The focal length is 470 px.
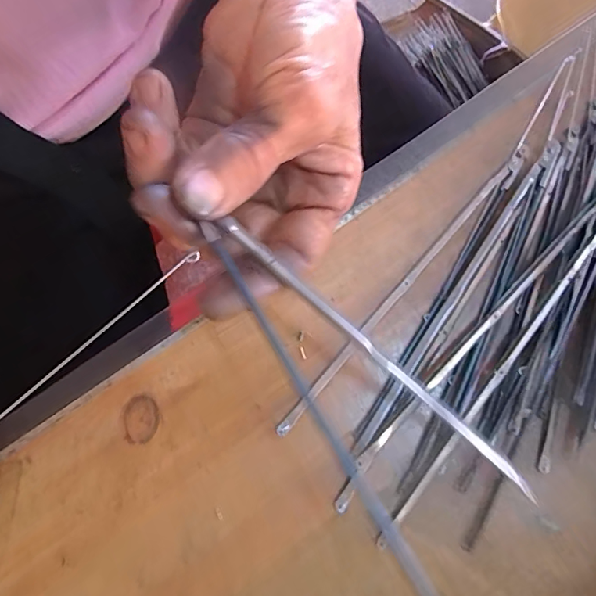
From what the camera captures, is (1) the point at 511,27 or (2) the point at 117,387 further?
(1) the point at 511,27

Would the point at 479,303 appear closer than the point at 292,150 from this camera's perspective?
No

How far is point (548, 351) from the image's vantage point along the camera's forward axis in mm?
228

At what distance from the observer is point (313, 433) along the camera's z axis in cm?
22.3

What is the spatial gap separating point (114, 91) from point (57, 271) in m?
0.14

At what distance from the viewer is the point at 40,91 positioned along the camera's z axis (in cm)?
24.8

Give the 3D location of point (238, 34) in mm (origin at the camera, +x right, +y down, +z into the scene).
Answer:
(-23, -104, 174)

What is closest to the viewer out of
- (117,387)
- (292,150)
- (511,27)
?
(292,150)

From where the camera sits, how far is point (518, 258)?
9.22 inches

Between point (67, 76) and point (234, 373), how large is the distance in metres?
0.19

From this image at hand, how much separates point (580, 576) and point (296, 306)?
0.550 ft

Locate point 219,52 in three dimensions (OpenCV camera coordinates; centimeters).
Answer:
(-3.2, -10.0, 18.0)

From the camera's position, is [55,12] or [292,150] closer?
[292,150]

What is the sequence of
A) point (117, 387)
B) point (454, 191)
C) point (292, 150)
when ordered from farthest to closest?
point (454, 191) > point (117, 387) > point (292, 150)

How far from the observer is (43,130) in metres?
0.27

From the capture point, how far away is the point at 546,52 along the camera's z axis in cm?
25.5

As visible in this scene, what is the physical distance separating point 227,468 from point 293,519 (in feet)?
0.12

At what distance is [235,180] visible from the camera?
155 mm

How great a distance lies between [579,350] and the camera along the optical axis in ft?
0.75

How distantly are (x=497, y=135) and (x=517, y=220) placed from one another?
0.05 metres

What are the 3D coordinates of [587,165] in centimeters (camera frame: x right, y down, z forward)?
(15.0, -7.1, 24.2)

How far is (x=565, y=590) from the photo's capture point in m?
0.22

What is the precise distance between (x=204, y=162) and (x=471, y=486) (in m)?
0.18
